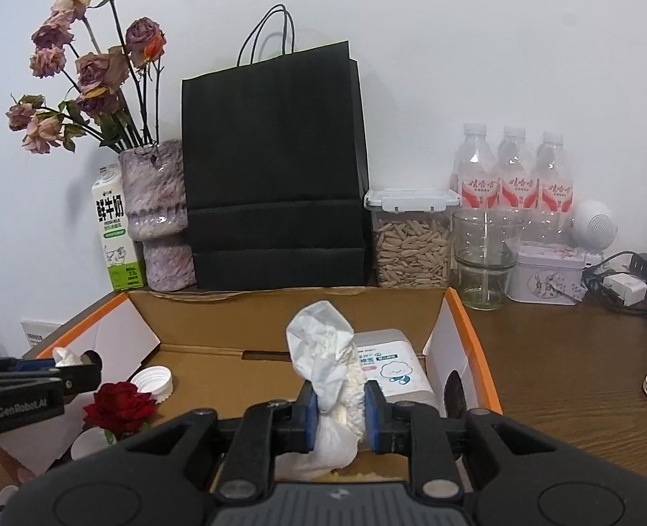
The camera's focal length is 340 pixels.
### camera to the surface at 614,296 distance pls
Roughly 34.8 centimetres.

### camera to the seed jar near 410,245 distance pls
Roughly 42.3 centimetres.

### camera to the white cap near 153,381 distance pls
Roughly 26.5 centimetres.

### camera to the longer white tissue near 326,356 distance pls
Roughly 13.1 centimetres.

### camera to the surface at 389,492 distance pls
Roughly 5.1 centimetres.

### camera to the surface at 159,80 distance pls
Roughly 52.6 centimetres.

